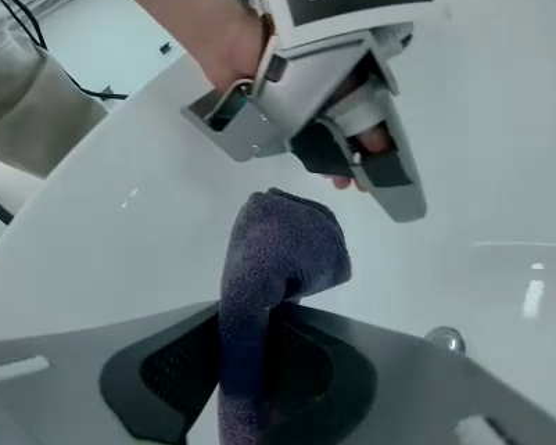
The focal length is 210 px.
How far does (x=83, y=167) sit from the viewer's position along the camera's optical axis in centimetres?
11.0

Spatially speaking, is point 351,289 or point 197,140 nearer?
point 197,140

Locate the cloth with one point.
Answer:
(275, 257)

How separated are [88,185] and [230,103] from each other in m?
0.121

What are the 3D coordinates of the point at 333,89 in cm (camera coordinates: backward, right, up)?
(-7.4, 2.4, 5.2)

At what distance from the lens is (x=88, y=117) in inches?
9.51

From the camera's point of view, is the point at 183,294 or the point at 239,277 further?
the point at 183,294

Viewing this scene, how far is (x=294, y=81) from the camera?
7.4cm

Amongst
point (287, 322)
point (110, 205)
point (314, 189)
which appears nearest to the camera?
point (287, 322)

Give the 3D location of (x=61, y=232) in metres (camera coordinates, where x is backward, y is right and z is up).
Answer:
(-0.105, -0.154, -0.012)

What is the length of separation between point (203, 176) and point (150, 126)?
0.199ft

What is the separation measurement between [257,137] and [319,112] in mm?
41

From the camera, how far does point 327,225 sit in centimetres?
10.3

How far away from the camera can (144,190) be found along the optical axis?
14.0 centimetres

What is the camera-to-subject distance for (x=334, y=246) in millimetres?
104

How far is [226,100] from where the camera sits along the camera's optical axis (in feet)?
0.393

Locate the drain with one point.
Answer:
(444, 337)

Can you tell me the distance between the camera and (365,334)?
2.79 inches

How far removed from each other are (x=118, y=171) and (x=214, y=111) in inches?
3.41
